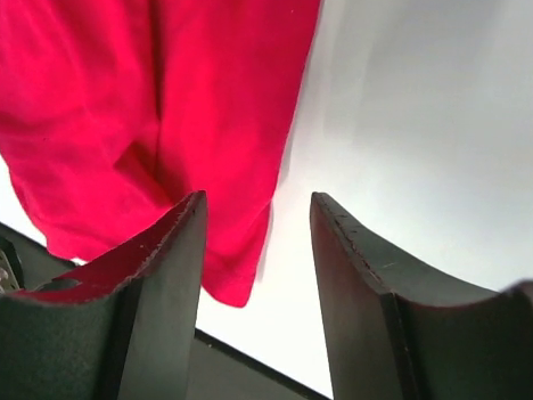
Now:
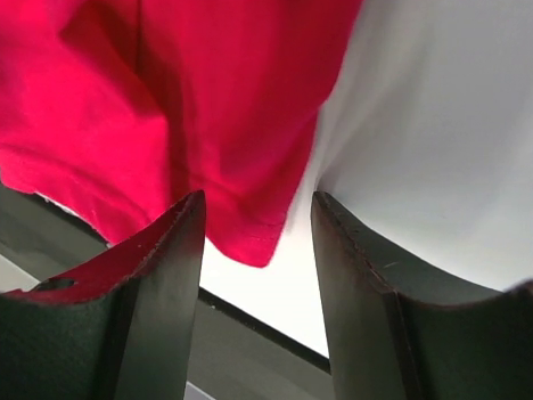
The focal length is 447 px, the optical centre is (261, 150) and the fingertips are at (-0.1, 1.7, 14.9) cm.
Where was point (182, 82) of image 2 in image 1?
[185, 182]
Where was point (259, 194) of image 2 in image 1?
[237, 255]
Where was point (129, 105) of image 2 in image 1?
[151, 202]
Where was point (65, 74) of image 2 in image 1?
[105, 179]
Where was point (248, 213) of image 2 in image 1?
[230, 269]
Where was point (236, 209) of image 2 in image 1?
[222, 266]
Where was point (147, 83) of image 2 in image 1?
[162, 186]
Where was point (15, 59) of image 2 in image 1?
[71, 169]
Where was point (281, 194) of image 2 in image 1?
[252, 255]
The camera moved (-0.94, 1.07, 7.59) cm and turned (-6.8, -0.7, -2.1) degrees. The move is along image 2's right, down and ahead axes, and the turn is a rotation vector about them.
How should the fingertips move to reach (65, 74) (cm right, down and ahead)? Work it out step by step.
Same point in image 1: (105, 179)
Lens distortion: small
With the camera's turn undone = (105, 179) rotated by (6.8, 0.7, 2.1) degrees = (111, 120)
Parallax in x = 111 - 65 = 46 px
Pixels from centre = 111 - 261 = -150 px
Depth = (focal length · move right - pixels from centre · move ahead) / parallax = (447 · (-0.94) - (-150) · 7.59) / 46 = (-420.18 - (-1138.5)) / 46 = 718.32 / 46 = 15.6 cm
Right of the camera = (x - centre x) · depth / focal length = (65 - 261) · 15.6 / 447 = -6.8 cm
Down from the camera = (y - centre y) · depth / focal length = (74 - 150) · 15.6 / 447 = -2.7 cm
From the fingertips = (right, down, depth) - fingertips = (-6.8, -2.7, 15.6) - (-0.1, 1.7, 14.9) = (-6.7, -4.4, 0.7) cm
Between the fingers? no
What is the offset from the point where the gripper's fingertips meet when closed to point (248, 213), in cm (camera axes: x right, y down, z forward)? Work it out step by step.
Same point in image 1: (230, 269)
Lens distortion: small, but the parallax is too slight for a reliable depth
Estimated depth ≈ 15.7 cm
Right of the camera = (x - centre x) · depth / focal length = (248 - 261) · 15.7 / 447 = -0.5 cm
Down from the camera = (y - centre y) · depth / focal length = (213 - 150) · 15.7 / 447 = 2.2 cm
From the fingertips = (right, down, depth) - fingertips = (-0.5, 2.2, 15.7) - (-0.1, 1.7, 14.9) = (-0.4, 0.5, 0.8) cm
Between the fingers? yes
